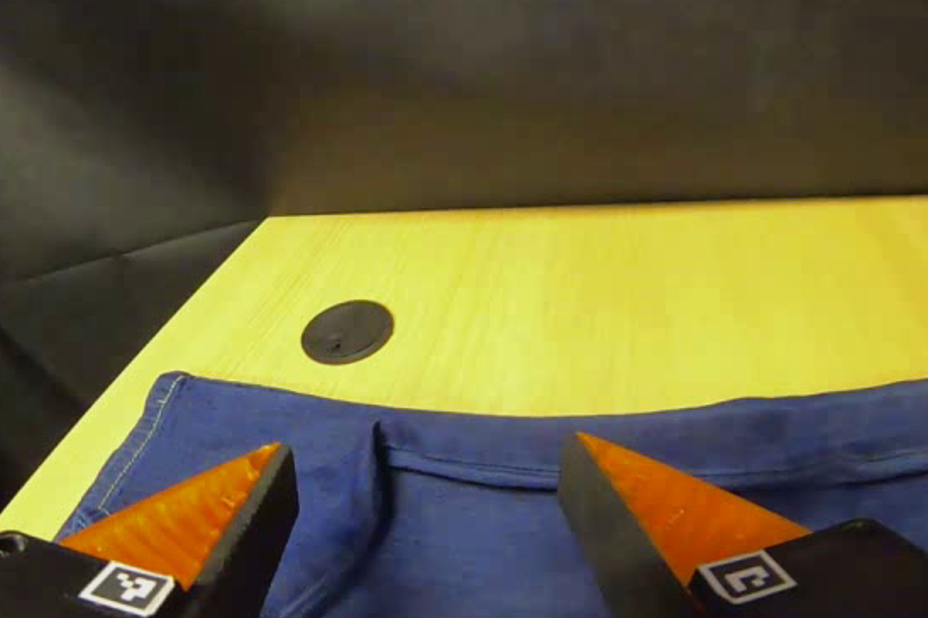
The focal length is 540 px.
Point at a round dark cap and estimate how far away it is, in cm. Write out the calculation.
Pixel: (349, 334)
Opposite edges: (299, 342), (394, 323)
Apparent size = √((394 - 299)² + (342 - 323)²) = 97 px
Actual size ≈ 5.6 cm
Depth = focal length × actual size / apparent size = 540 × 5.6 / 97 = 31.2 cm
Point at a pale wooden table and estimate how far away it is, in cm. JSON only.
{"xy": [693, 290], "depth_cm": 26.7}
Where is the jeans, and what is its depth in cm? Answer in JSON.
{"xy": [693, 457], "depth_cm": 16.8}
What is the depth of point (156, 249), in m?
0.443
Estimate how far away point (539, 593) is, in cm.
13.9
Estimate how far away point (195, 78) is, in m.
0.349
